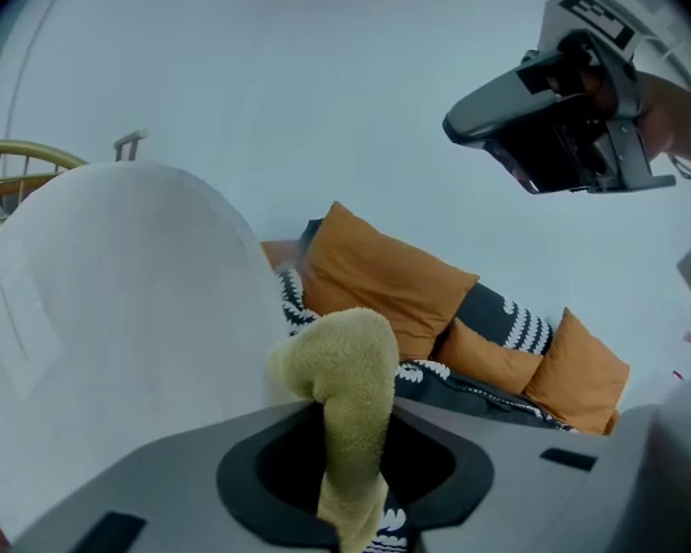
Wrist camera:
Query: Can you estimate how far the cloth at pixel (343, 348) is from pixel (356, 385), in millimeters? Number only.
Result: 16
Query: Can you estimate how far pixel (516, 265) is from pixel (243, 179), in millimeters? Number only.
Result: 1311
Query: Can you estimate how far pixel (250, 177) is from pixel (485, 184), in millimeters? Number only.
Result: 1042
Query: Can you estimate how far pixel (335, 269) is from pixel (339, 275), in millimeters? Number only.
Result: 21
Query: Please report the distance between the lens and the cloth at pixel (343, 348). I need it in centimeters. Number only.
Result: 7.6
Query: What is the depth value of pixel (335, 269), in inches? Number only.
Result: 23.3
